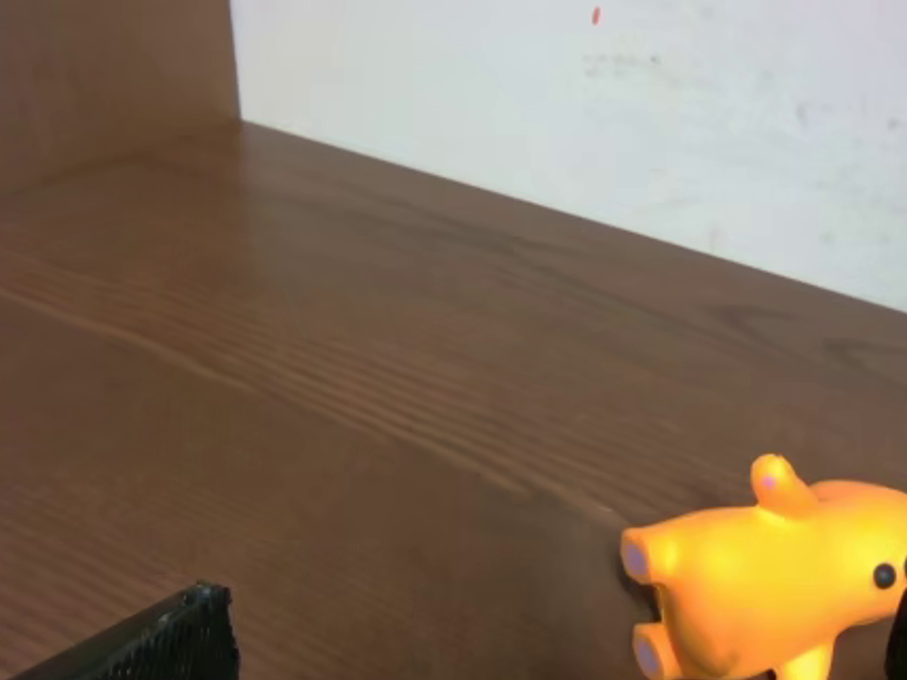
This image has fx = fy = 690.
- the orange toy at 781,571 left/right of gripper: right
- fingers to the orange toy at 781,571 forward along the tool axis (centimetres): 12
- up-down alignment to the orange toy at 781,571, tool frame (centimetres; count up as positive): -10
